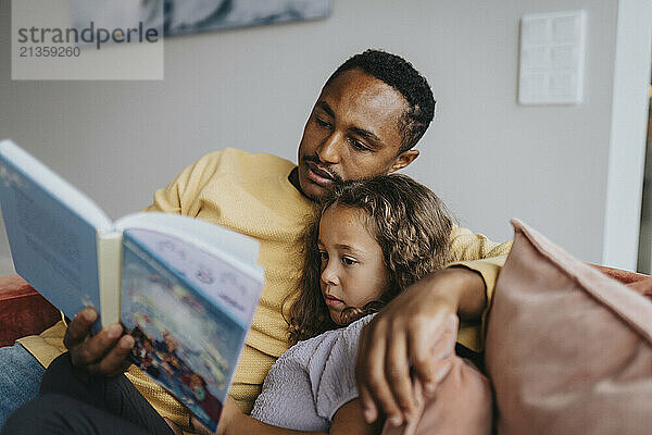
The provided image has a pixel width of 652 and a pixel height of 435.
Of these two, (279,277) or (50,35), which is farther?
(50,35)

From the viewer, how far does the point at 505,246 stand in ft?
3.54

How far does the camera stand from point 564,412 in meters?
0.60

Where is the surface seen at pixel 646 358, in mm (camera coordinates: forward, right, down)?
(575, 315, 138)

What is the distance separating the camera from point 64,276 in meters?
0.80

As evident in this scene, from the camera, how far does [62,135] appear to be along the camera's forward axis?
3180 mm

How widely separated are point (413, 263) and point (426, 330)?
426 mm

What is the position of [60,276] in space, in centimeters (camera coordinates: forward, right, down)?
(81, -37, 8)

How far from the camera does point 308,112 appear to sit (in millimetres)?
2160

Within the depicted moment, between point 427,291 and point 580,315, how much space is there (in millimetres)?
174

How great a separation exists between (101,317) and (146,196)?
2.14 meters

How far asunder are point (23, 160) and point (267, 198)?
63 cm

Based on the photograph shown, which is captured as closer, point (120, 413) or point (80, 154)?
point (120, 413)

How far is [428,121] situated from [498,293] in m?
0.67

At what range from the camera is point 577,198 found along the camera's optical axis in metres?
1.63

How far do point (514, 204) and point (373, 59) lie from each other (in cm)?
72

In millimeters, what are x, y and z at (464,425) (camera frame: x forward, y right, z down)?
(697, 165, 248)

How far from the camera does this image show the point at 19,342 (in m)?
1.20

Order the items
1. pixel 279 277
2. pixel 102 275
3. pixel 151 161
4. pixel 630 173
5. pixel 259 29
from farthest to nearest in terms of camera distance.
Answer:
1. pixel 151 161
2. pixel 259 29
3. pixel 630 173
4. pixel 279 277
5. pixel 102 275

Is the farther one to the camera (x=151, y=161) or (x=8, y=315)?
(x=151, y=161)

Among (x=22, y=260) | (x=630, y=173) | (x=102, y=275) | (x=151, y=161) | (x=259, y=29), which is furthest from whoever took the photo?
(x=151, y=161)

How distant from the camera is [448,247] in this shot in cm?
114

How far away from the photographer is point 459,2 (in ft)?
5.72
